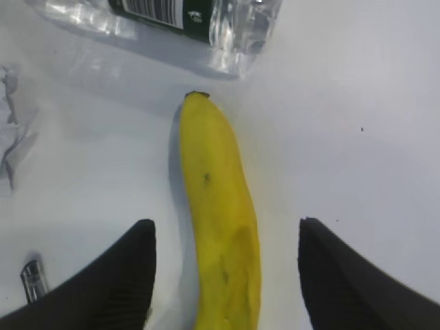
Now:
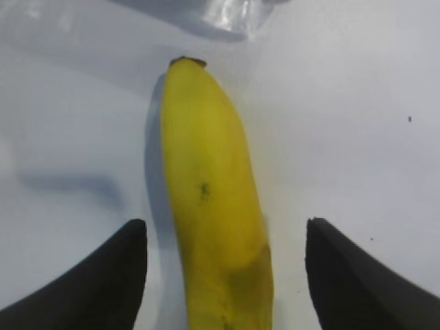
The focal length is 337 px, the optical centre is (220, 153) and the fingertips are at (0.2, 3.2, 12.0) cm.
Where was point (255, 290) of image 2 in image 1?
[244, 248]
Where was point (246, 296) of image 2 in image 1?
[237, 252]
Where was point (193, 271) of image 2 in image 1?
[200, 235]
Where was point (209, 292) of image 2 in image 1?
[211, 249]
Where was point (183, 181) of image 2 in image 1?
[193, 173]
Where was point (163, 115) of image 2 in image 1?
[181, 130]
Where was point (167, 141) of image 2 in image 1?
[183, 147]
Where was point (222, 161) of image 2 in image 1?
[219, 158]
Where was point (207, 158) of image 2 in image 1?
[208, 156]
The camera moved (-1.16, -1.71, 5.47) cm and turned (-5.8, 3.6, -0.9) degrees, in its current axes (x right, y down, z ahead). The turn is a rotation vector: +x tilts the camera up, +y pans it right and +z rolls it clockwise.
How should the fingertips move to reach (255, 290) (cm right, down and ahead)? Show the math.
In image 1: (244, 248)
Lens distortion: small
Without the rotation = (244, 248) rotated by (5.8, -3.6, 0.9) degrees = (221, 212)
Parallax in y = 212 - 290 = -78 px
Pixels from centre = 212 - 153 = 59 px
Depth = (focal length · move down - pixels from centre · move ahead) / parallax = (337 · (-1.71) - 59 · 5.47) / (-78) = (-576.27 - 322.73) / (-78) = -899 / (-78) = 11.5 cm
Right of the camera = (x - centre x) · depth / focal length = (255 - 220) · 11.5 / 337 = 1.2 cm
Down from the camera = (y - centre y) · depth / focal length = (290 - 153) · 11.5 / 337 = 4.7 cm
Offset = (right, down, depth) - fingertips = (1.2, 4.7, 11.5) - (0.2, 3.2, 12.0) = (1.0, 1.5, -0.5) cm
If I closed now, would that point be between the fingertips? maybe
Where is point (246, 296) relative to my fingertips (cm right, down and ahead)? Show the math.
In image 1: (237, 252)
Lens distortion: small
Without the rotation = (237, 252) rotated by (5.8, -3.6, 0.9) degrees = (214, 216)
Parallax in y = 216 - 296 = -80 px
Pixels from centre = 216 - 153 = 63 px
Depth = (focal length · move down - pixels from centre · move ahead) / parallax = (337 · (-1.71) - 63 · 5.47) / (-80) = (-576.27 - 344.61) / (-80) = -920.88 / (-80) = 11.5 cm
Right of the camera = (x - centre x) · depth / focal length = (246 - 220) · 11.5 / 337 = 0.9 cm
Down from the camera = (y - centre y) · depth / focal length = (296 - 153) · 11.5 / 337 = 4.9 cm
Offset = (right, down, depth) - fingertips = (0.9, 4.9, 11.5) - (0.2, 3.2, 12.0) = (0.7, 1.7, -0.5) cm
If I closed now, would that point be between the fingertips? maybe
